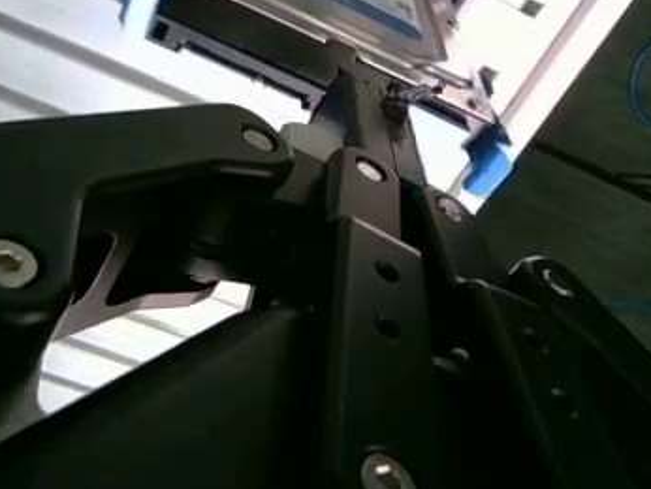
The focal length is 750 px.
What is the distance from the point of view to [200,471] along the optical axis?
67mm

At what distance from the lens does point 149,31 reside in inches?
7.57

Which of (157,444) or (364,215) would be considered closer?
(157,444)

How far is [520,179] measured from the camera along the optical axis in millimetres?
1365

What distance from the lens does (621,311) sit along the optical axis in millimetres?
1557

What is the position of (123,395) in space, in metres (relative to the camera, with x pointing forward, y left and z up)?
(0.070, 0.019, -0.014)

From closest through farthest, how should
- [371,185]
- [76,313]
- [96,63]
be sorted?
[76,313], [371,185], [96,63]

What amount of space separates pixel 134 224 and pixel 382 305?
35 millimetres

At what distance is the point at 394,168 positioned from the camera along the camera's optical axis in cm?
13.2

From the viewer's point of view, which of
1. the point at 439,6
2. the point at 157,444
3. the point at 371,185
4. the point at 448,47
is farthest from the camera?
the point at 439,6

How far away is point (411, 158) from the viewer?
0.457 feet

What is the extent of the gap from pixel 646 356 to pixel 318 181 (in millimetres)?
57

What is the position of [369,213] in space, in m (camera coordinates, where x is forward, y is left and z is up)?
(0.109, -0.006, 0.005)

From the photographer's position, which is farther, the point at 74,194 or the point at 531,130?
the point at 531,130

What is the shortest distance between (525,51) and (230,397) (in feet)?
1.080

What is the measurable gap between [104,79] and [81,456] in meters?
0.341

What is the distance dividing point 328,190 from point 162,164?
0.027 meters

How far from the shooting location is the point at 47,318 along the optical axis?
72mm

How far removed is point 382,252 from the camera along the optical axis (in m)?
0.099

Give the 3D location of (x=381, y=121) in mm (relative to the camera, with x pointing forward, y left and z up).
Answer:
(146, -11, 25)

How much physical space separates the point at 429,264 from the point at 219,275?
0.032 metres

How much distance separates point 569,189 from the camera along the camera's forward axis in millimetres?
1377

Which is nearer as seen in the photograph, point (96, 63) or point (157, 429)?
point (157, 429)
